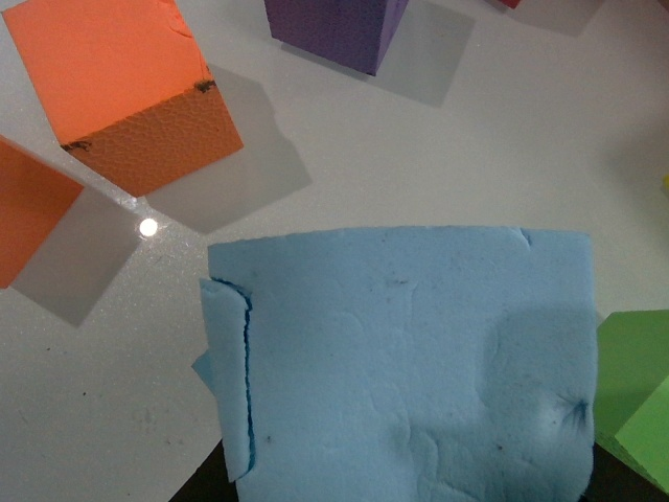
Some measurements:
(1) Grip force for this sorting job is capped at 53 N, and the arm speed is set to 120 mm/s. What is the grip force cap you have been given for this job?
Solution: The grip force cap is 53 N.
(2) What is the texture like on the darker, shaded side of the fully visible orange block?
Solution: It has a pebbled, leather-like texture.
(3) camera distance: the purple cube at (335,31) less than the orange cube at (127,94)? Return a boolean.
Solution: False
(4) Which is the closer of the two, the spot at pixel (83,481) or the spot at pixel (112,150)?
Solution: The spot at pixel (112,150)
(5) For this image, determine the depth of the green cube at (638,388).
Solution: 13.7 centimetres
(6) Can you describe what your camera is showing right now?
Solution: I see several colored foam-like blocks scattered on a pale, glossy surface, with a worn one close to the camera at the bottom.
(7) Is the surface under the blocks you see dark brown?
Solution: No, the surface is a pale whitish grey.
(8) Could you check which is nearer to the camera, the spot at pixel (152,198) or the spot at pixel (613,447)?
Solution: The spot at pixel (613,447)
